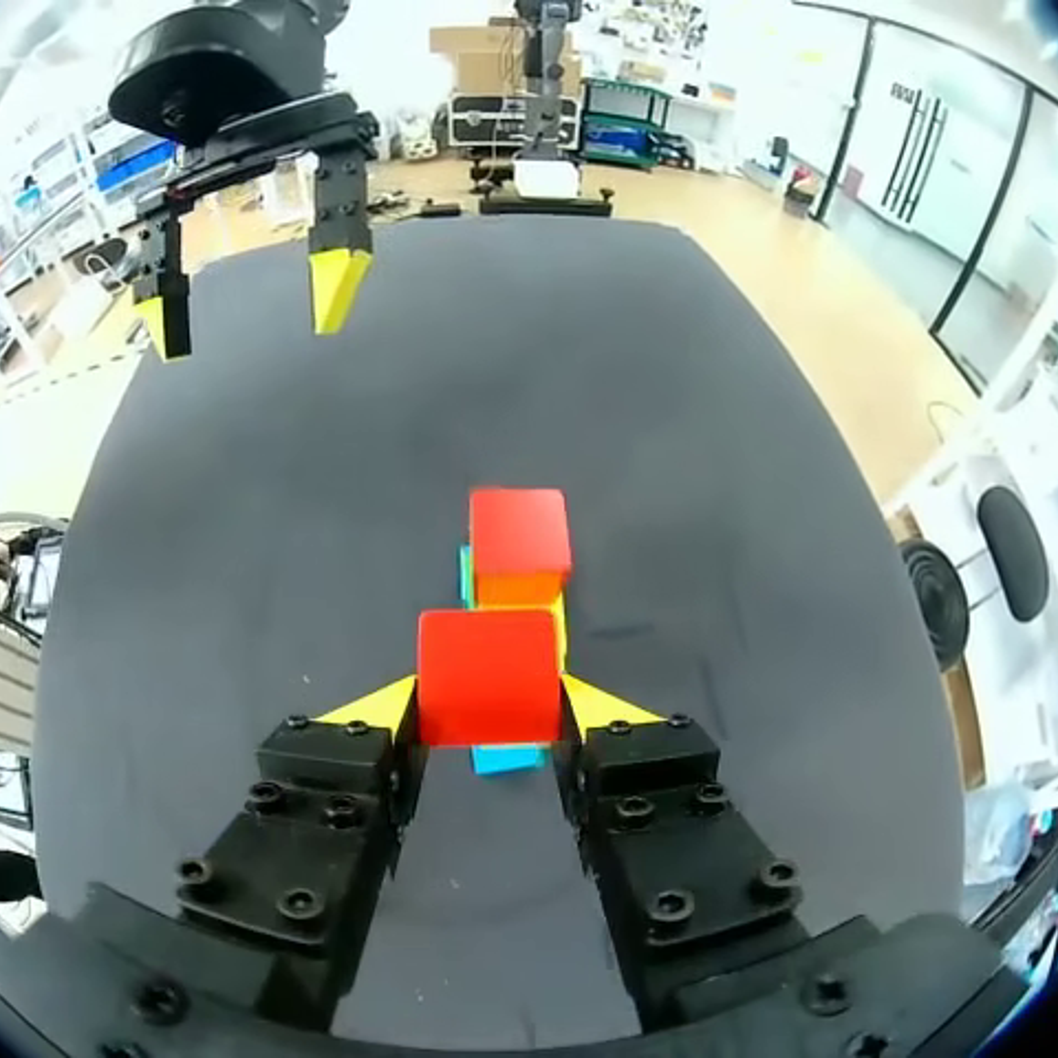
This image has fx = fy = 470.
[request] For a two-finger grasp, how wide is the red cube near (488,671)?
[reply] I'd say 3.0 cm.
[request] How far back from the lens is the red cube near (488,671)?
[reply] Close to 9.3 cm.
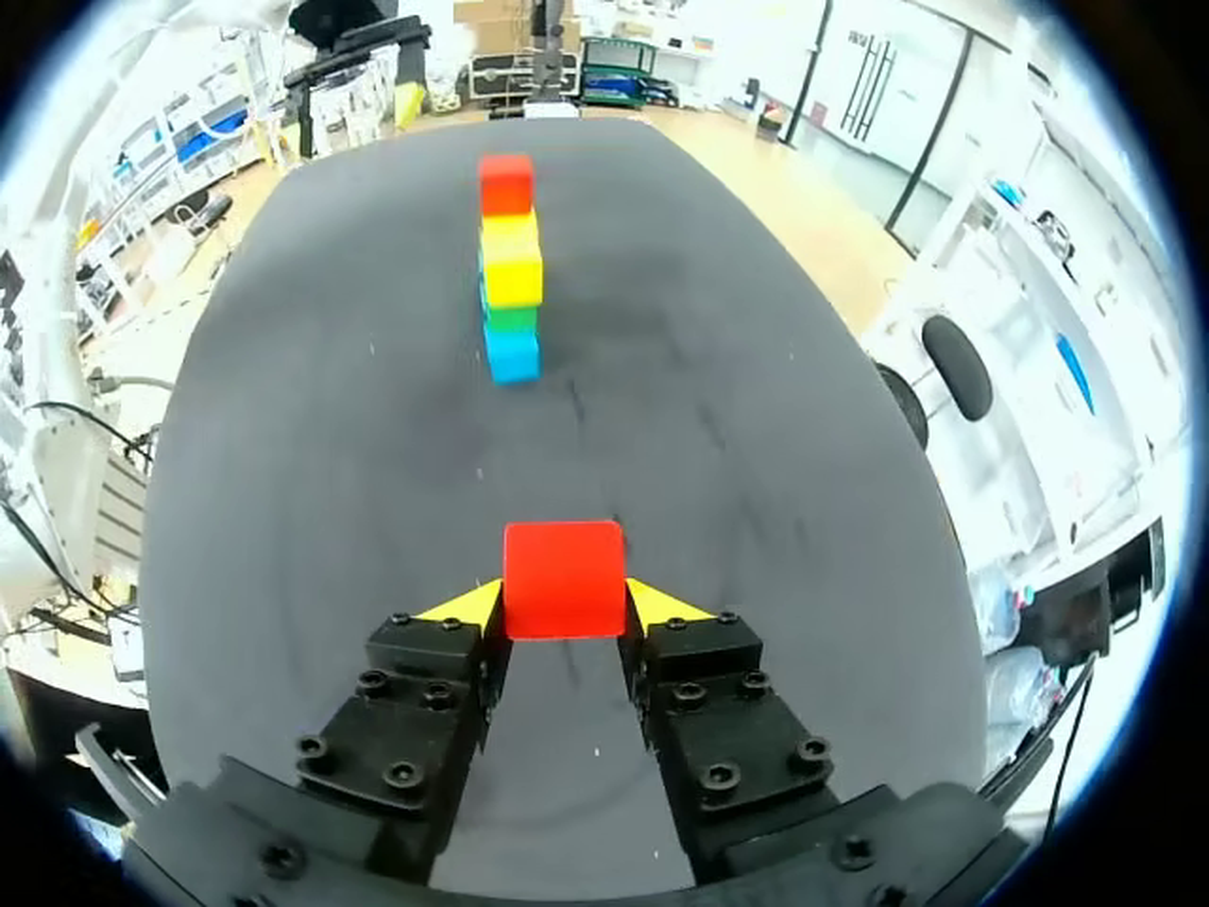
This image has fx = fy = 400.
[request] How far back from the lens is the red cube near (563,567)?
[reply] Close to 9.2 cm.
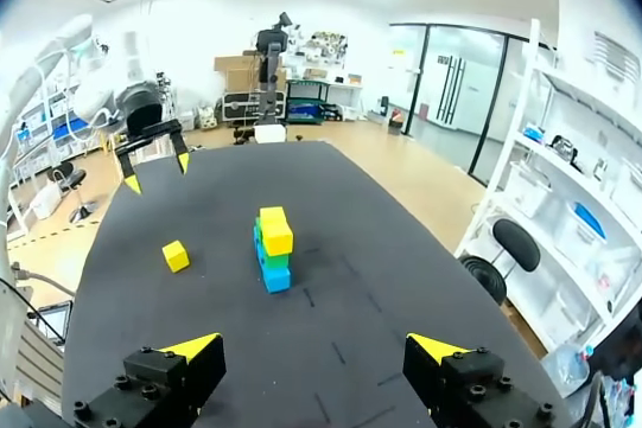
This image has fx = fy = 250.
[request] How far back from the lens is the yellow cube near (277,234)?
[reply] Close to 29.0 cm.
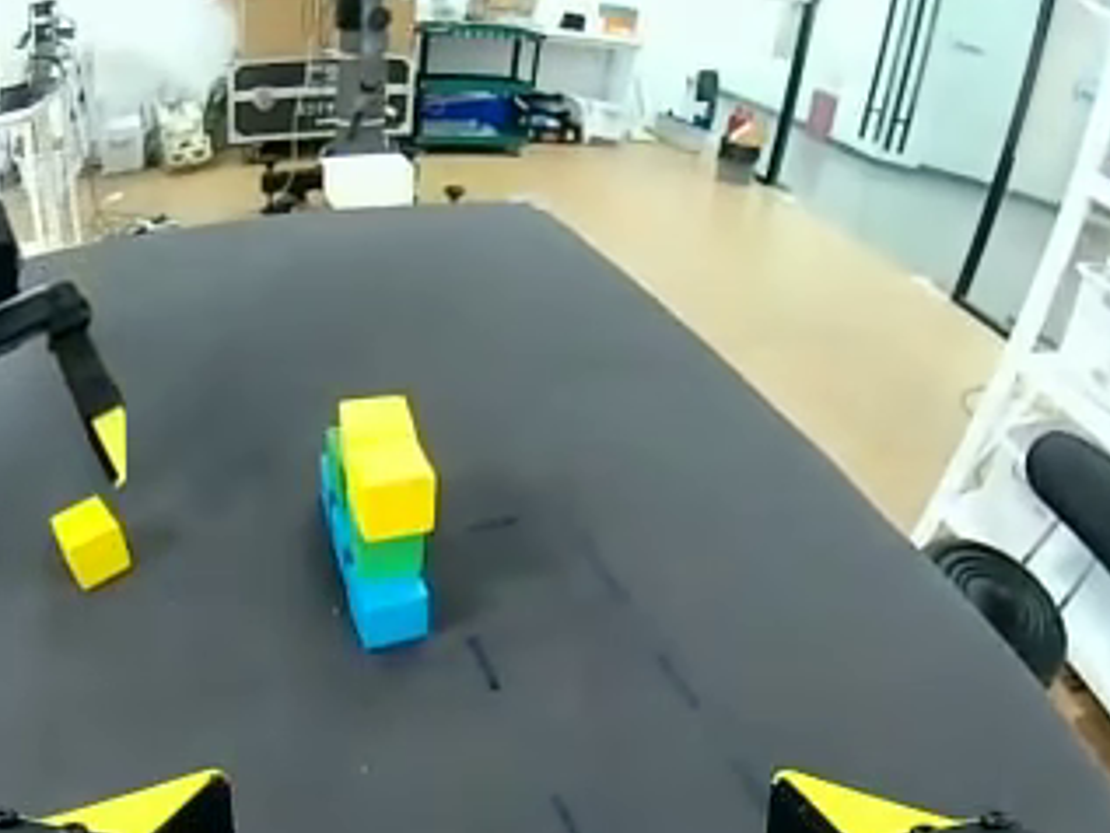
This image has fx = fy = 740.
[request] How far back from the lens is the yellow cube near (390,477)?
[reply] Close to 29.0 cm.
